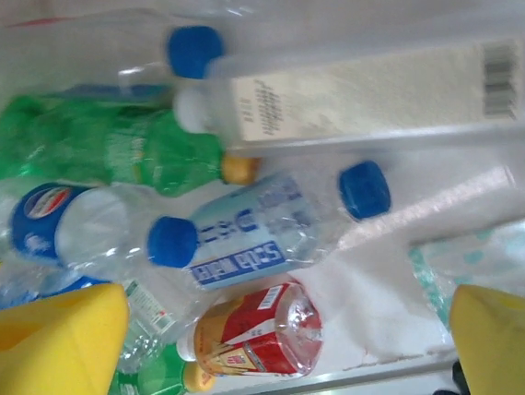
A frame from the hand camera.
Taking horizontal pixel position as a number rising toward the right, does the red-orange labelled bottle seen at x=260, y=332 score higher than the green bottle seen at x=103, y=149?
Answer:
yes
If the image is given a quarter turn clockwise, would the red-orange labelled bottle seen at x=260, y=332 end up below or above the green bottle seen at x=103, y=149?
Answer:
below
